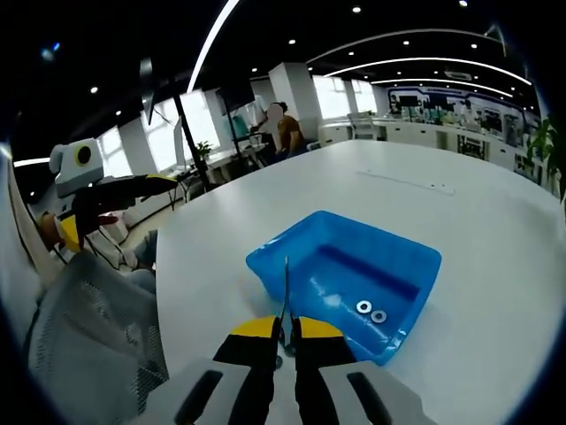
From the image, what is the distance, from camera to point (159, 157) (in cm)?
326.4

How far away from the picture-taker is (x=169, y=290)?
0.818 feet

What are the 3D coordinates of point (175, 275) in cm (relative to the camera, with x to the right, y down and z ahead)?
(-19.5, 8.8, 28.1)

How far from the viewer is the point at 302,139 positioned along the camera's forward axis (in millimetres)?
2022

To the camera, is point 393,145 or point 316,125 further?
point 316,125

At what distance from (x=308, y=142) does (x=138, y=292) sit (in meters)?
2.300

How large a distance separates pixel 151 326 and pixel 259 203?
36.6cm

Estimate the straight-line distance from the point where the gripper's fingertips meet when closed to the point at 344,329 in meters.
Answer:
0.066

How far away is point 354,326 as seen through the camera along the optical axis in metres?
0.148

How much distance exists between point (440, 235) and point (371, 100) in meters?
6.987

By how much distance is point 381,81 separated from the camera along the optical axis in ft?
14.469

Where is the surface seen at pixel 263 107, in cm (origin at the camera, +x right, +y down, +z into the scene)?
(-30.9, -163.0, 218.6)

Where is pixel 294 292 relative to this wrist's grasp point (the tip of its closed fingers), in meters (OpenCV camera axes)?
(0.007, 0.014, 0.077)

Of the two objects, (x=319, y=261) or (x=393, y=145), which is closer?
(x=319, y=261)

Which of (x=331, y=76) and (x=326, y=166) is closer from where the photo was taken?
(x=326, y=166)

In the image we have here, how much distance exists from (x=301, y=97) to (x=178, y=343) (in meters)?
4.313

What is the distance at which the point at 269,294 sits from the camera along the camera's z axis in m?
0.210

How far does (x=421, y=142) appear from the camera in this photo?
5.709ft

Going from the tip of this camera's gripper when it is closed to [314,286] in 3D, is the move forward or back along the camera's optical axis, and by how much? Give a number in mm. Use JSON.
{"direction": "forward", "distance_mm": 78}

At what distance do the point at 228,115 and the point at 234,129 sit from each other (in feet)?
0.567

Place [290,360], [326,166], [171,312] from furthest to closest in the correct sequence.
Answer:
[326,166], [171,312], [290,360]

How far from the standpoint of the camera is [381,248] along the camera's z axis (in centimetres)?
18.2

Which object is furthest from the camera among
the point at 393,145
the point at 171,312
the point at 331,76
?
the point at 331,76

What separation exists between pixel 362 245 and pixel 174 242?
0.406m

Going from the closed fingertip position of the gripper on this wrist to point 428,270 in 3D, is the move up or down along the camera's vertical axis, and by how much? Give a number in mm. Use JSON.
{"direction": "up", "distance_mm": 20}

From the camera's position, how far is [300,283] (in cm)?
21.1

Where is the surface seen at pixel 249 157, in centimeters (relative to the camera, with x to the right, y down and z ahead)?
(-45.6, -87.8, 223.9)
